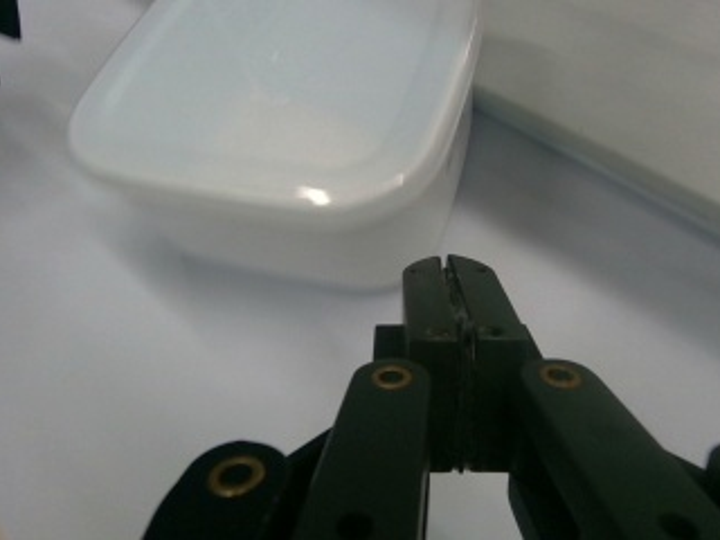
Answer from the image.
Comparing point (x=228, y=147) with point (x=66, y=28), the object at greater depth is point (x=66, y=28).
Comparing point (x=475, y=482) with point (x=637, y=142), the object at greater depth is point (x=637, y=142).
Point (x=660, y=250) lies at roughly 7 in from the camera.
The distance from point (x=660, y=250) to point (x=228, y=147) is 6 in.
Point (x=660, y=169) appears at a camera distance of 7 in.
Measured point to point, point (x=475, y=482) and point (x=66, y=28) are 14 in apart.
